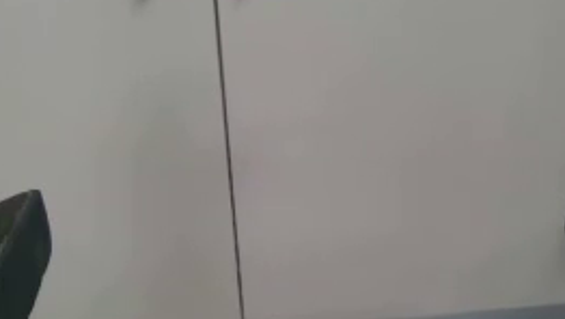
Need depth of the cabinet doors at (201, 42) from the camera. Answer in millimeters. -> It's roughly 633 mm from the lens.
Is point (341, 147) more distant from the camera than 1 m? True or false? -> False
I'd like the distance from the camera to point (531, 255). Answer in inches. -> The camera is 33.8 in from point (531, 255).
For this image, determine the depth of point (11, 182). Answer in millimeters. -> Depth: 690 mm.
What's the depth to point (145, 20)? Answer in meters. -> I'd say 0.614 m.
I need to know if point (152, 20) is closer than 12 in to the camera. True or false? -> False
